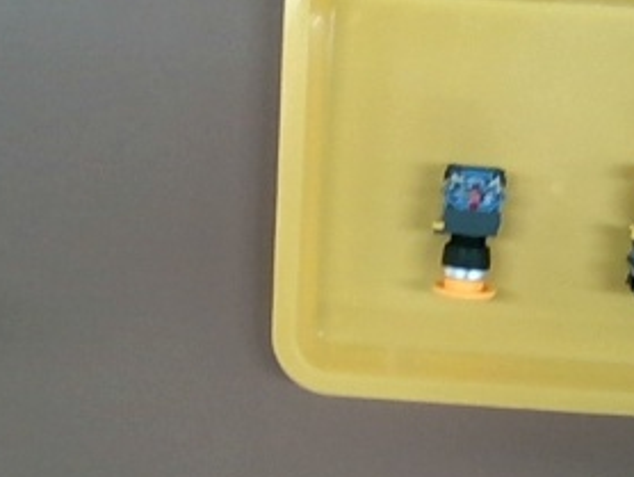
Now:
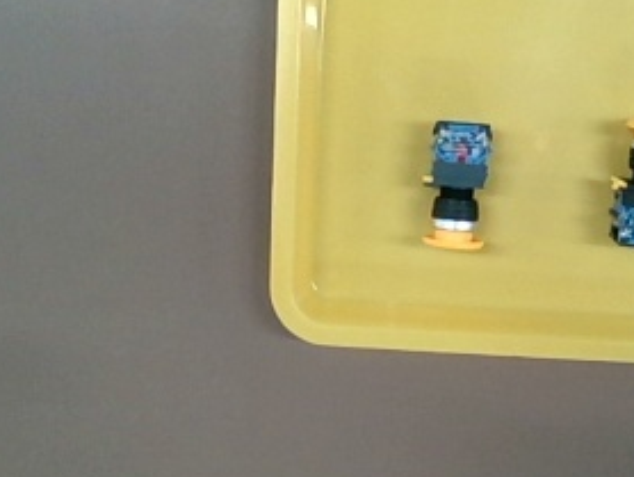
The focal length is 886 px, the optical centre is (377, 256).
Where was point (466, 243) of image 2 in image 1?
[477, 292]
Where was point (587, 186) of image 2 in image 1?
[604, 231]
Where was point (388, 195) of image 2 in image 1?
[396, 238]
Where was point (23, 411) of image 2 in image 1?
[16, 454]
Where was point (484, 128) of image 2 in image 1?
[498, 174]
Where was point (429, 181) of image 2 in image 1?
[440, 228]
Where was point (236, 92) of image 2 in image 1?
[238, 130]
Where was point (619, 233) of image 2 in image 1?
out of view
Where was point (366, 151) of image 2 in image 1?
[373, 193]
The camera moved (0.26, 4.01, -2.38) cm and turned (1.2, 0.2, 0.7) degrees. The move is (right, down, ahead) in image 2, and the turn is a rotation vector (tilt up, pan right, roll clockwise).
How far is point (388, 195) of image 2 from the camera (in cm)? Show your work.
In image 1: (396, 238)
Lens distortion: small
Corrected for the turn = (396, 238) rotated by (-1.2, -0.2, -0.7) degrees = (393, 256)
Parallax in y = 256 - 195 = 61 px
Pixels from centre = 256 - 256 = 0 px
Depth = (focal length * move down - pixels from centre * move ahead) / parallax = (886 * 4.01 - 0 * (-2.38)) / 61 = (3552.86 - 0) / 61 = 3552.86 / 61 = 58.2 cm
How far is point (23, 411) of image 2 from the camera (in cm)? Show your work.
In image 1: (16, 454)
Lens distortion: small
Corrected for the turn = (16, 454) rotated by (-1.2, -0.2, -0.7) degrees = (13, 478)
Parallax in y = 478 - 411 = 67 px
Pixels from centre = 478 - 256 = 222 px
Depth = (focal length * move down - pixels from centre * move ahead) / parallax = (886 * 4.01 - 222 * (-2.38)) / 67 = (3552.86 - (-528.36)) / 67 = 4081.22 / 67 = 60.9 cm
